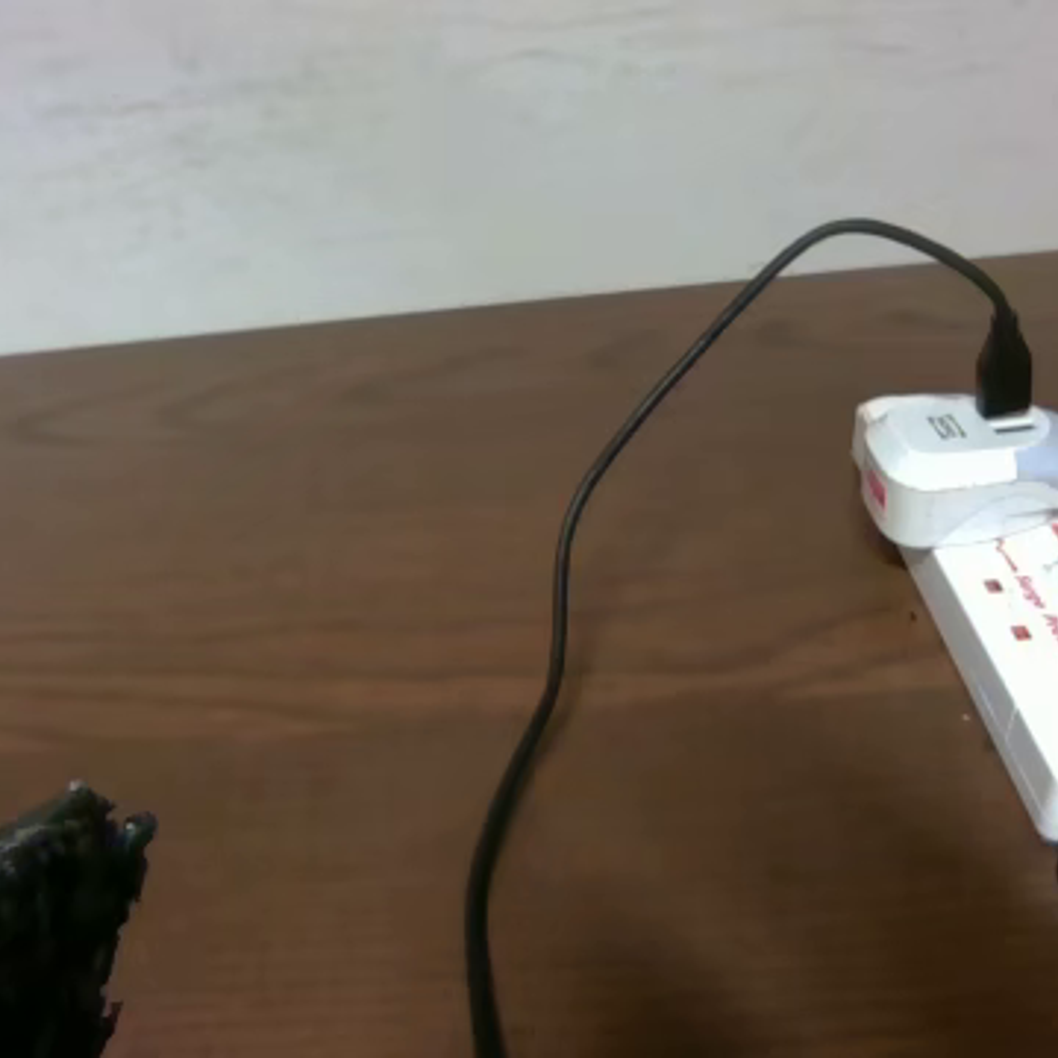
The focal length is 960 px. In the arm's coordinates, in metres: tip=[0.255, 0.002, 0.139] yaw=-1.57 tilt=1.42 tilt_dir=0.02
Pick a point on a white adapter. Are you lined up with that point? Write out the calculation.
White adapter: at (971, 480)
Going straight down, the gripper lands: below the image
Offset right in the image ~ 0.120 m
Offset up in the image ~ 0.210 m
Image right, in the arm's axes = (cos(yaw), sin(yaw)) = (cos(-1.57), sin(-1.57)) = (0.001, -1.000)
Image up, in the arm's axes = (-sin(yaw), cos(yaw)) = (1.000, 0.001)
Move = offset right * image right + offset up * image up = 0.120 * (0.001, -1.000) + 0.210 * (1.000, 0.001) = (0.210, -0.120) m
New position = tip + move = (0.255, 0.002) + (0.210, -0.120) = (0.465, -0.118) m
Distance to move = sqrt(0.210**2 + (-0.120)**2) = 0.242 m
Lined up (within 0.02 m)? 0.242 >= 0.02, so no
